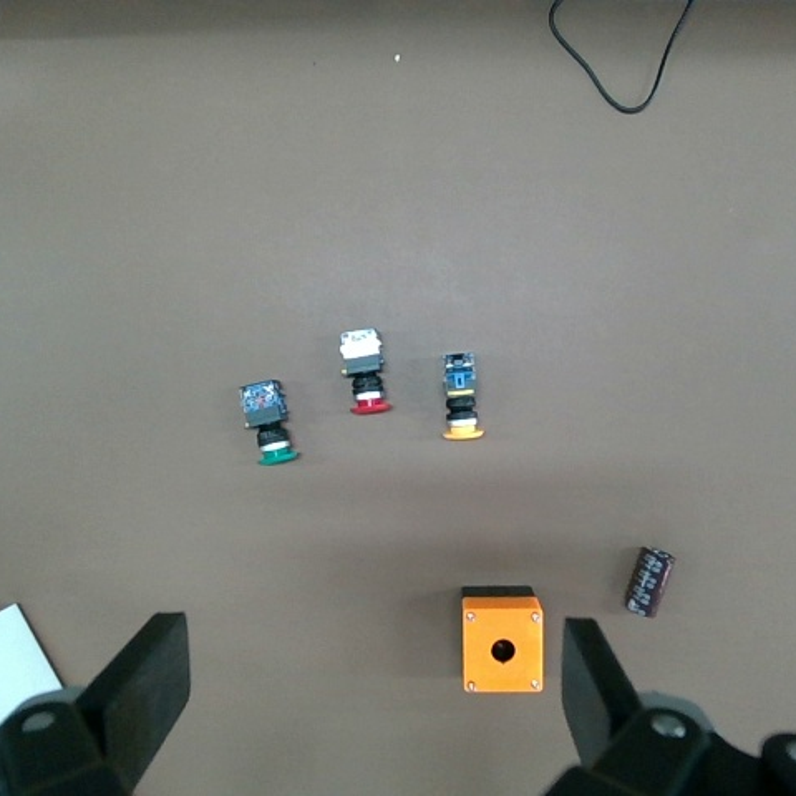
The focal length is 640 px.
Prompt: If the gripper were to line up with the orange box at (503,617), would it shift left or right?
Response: Going by the photo, right.

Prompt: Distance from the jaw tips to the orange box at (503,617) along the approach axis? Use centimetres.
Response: Roughly 39.8 cm ahead of the tips.

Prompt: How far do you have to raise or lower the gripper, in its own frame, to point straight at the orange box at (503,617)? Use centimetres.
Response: Go 18.5 cm down.

